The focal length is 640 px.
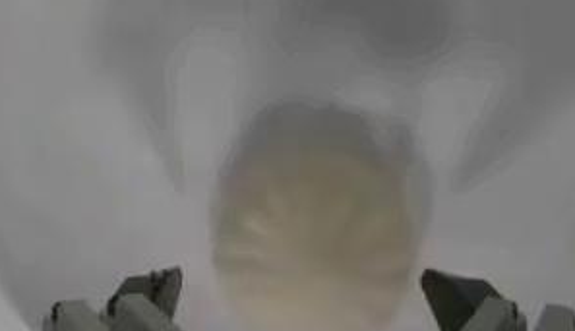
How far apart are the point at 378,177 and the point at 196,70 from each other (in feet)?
0.278

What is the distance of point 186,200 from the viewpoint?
0.836 ft

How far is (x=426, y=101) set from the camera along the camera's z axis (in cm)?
25.6

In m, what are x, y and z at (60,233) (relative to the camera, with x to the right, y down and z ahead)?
(-0.088, 0.026, 0.246)

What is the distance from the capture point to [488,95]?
25.7cm

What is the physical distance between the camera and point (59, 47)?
232 millimetres

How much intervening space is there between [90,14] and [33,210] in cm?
7.7

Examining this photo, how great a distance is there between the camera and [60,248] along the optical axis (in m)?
0.246

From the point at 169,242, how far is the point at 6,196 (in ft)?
0.211

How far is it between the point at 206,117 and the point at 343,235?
7.4 cm

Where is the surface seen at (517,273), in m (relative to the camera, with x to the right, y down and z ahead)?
(0.098, 0.046, 0.273)

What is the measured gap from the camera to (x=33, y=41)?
228mm

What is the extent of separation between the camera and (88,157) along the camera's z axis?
245 millimetres

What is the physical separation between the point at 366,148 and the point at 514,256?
8.0 centimetres

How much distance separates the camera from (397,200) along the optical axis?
0.861 ft

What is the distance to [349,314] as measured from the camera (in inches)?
10.49

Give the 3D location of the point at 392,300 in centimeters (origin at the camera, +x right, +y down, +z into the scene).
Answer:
(4.3, 5.6, 26.8)

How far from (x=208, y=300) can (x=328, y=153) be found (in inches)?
3.05
